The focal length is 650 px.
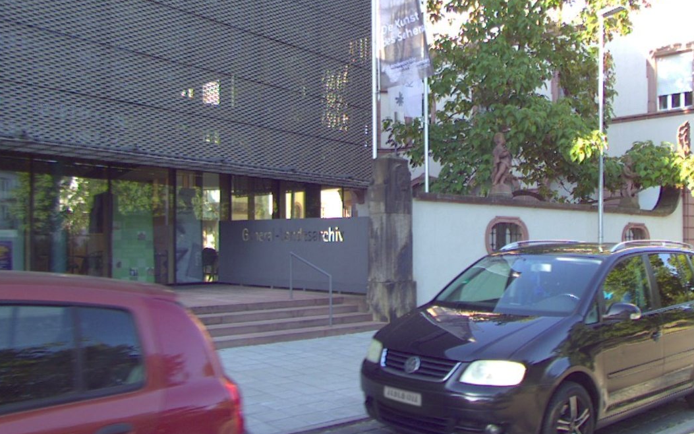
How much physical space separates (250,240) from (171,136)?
284 cm

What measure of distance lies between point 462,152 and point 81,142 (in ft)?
30.4

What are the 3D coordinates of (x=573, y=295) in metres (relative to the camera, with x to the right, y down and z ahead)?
(1.90, 0.63, 5.40)

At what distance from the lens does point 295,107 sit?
56.3ft

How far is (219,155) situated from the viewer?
13.9 meters

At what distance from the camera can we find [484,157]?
52.6 ft

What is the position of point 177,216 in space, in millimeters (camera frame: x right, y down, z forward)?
(-4109, 4, 15997)

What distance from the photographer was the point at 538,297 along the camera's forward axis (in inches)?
217

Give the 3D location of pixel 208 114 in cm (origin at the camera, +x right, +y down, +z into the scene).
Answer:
(-334, -237, 1605)

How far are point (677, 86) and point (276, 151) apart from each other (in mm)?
17819

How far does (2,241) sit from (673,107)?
23.8 meters

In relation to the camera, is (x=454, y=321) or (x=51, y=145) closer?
(x=454, y=321)

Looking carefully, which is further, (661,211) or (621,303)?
(661,211)

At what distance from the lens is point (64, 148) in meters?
12.1

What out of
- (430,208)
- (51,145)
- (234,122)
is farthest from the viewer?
(234,122)

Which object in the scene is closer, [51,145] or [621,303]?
[621,303]

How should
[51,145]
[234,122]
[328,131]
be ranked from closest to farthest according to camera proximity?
1. [51,145]
2. [234,122]
3. [328,131]

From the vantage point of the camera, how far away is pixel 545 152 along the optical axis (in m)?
18.0

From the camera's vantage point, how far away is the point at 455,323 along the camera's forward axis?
16.2 feet

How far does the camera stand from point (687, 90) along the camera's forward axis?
2571 cm

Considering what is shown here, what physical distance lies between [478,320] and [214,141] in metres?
11.4

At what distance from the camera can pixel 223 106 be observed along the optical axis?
15.5m

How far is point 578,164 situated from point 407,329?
14002 mm
